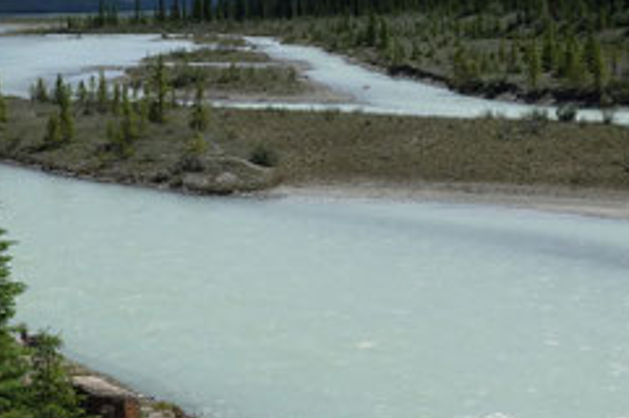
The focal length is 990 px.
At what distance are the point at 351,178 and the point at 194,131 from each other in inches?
375

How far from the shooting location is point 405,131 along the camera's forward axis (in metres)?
47.4

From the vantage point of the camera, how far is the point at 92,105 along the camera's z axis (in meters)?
55.1

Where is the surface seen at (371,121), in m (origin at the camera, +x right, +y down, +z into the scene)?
(2.82, -4.43, 49.63)

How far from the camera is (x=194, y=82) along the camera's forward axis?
6944 cm

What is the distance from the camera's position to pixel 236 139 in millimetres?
46617

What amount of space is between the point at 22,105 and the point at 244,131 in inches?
627

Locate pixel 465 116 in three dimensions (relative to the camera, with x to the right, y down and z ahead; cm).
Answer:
(814, -510, 5416)

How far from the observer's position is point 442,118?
49752mm

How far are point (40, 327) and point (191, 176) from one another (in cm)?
1839

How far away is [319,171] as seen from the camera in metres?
42.3

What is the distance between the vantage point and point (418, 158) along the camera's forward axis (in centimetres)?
4317

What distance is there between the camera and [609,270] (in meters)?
28.9

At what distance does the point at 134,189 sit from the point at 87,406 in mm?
24278

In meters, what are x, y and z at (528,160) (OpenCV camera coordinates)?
(8.90, -2.09, 42.22)

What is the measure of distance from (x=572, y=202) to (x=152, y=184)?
54.5 ft

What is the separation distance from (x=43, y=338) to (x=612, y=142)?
3576 centimetres

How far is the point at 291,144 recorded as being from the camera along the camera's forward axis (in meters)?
46.2
